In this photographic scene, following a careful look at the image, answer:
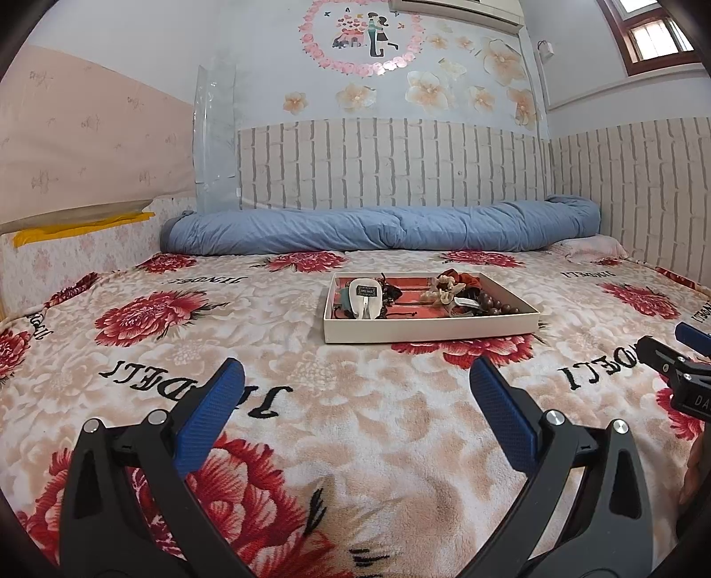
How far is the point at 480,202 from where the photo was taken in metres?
1.352

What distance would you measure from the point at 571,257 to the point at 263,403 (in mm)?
1125

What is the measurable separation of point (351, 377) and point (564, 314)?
1.346 ft

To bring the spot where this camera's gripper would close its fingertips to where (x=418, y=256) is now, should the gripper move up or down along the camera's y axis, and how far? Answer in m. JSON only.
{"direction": "up", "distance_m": 0.122}

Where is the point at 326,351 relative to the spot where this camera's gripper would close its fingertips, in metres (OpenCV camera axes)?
(-0.036, 0.052, 0.210)

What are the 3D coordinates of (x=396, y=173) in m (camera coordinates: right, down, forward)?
(0.209, -0.561, 1.316)

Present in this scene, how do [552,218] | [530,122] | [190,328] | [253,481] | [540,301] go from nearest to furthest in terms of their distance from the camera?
[253,481]
[190,328]
[540,301]
[552,218]
[530,122]

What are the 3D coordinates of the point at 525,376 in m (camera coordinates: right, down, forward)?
(0.198, 0.109, 0.263)

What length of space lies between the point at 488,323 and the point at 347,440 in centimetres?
25.7

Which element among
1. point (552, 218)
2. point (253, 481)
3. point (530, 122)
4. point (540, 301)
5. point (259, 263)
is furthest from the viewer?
point (530, 122)

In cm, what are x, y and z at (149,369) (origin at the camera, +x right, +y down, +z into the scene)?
(-26.6, 11.2, 26.8)

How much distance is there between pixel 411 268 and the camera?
2.378 feet

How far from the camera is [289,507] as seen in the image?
0.427 ft

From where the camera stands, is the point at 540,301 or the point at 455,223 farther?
the point at 455,223

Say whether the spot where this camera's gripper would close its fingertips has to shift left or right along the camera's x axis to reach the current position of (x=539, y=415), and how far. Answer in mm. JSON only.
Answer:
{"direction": "right", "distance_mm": 58}

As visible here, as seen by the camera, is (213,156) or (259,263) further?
(213,156)

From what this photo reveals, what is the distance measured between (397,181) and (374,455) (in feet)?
4.382

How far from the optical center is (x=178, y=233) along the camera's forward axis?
3.175 ft

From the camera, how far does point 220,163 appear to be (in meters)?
1.267

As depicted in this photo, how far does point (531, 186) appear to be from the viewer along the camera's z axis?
131.1cm

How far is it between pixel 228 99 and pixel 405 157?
1045 mm

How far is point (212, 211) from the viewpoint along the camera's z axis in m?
1.333

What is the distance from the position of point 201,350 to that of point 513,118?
5.821 feet

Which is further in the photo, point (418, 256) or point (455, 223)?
point (455, 223)

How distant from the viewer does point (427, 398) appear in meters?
0.249

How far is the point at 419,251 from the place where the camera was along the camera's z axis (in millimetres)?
966

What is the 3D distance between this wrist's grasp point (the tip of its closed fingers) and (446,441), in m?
0.136
